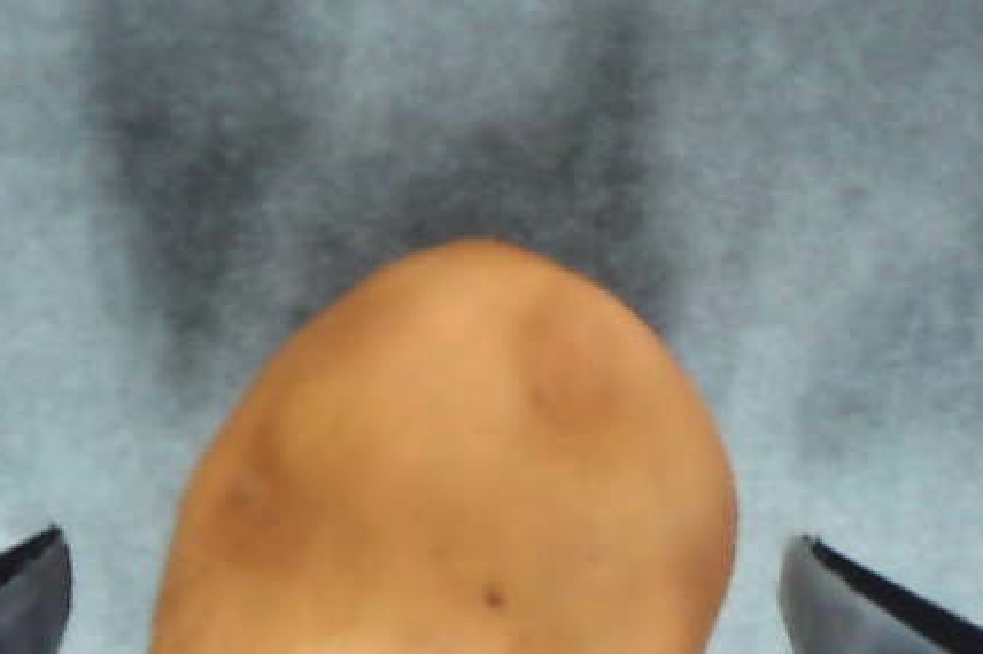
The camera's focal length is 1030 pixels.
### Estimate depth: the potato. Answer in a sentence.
From the lens, the potato is about 10.4 centimeters away.

